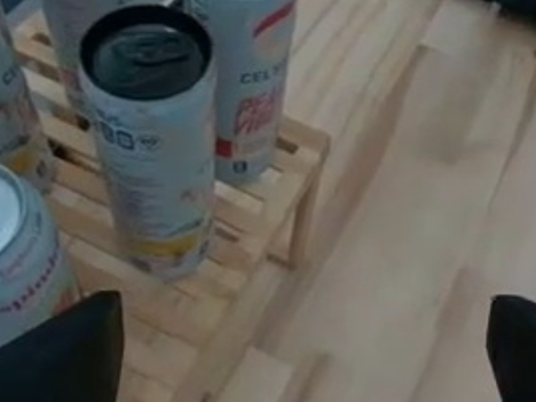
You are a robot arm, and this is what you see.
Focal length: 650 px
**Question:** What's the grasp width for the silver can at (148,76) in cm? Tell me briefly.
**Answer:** Approximately 5.0 centimeters.

